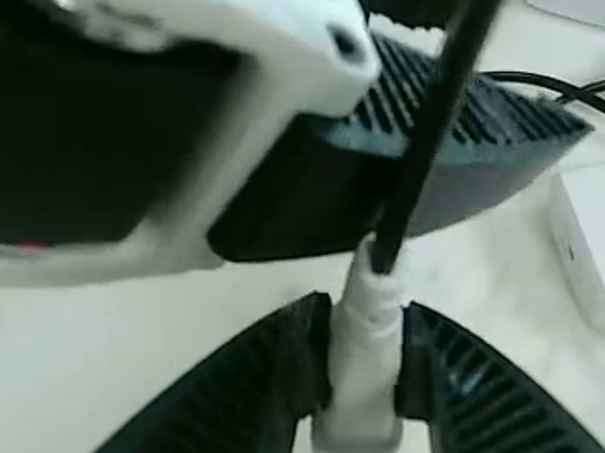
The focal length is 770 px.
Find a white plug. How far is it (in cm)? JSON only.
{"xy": [358, 399], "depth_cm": 12.0}
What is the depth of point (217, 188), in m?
0.09
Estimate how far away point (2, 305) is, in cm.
25.7
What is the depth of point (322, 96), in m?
0.08
